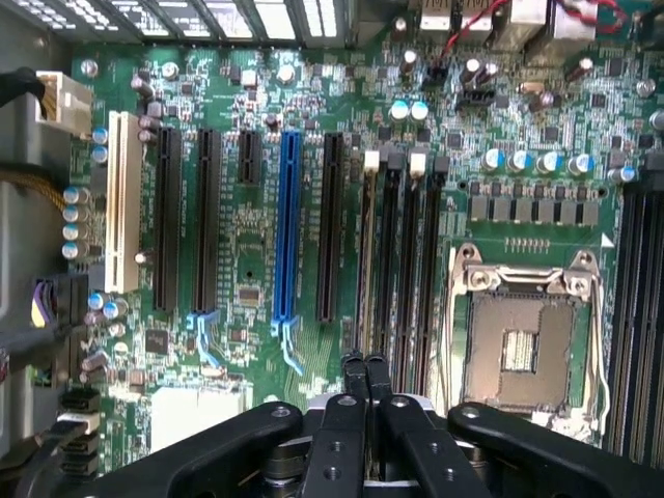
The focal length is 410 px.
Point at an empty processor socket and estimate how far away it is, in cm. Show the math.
Location: (519, 342)
Edges: (470, 349), (568, 357)
Size in the image = √((568 − 470)² + (357 − 349)²) = 98 px
True size ≈ 4.8 cm
Distance = focal length × true size / size in the image = 410 × 4.8 / 98 = 20.1 cm
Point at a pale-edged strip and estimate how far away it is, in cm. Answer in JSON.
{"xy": [366, 260], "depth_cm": 19.9}
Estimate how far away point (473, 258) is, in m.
0.198
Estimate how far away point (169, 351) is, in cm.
21.0
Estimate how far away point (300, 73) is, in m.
0.200
